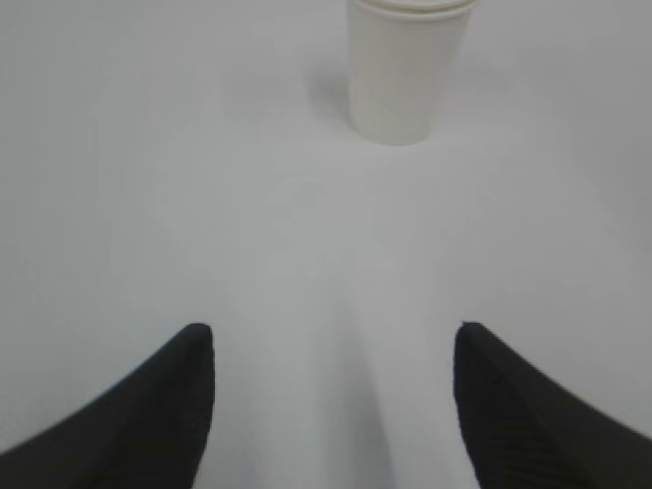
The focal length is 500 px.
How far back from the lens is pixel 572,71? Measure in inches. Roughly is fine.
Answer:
14 inches
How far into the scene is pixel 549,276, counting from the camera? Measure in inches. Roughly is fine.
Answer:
9 inches
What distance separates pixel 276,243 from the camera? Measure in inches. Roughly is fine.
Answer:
10 inches
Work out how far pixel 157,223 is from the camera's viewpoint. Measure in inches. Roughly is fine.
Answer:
10 inches
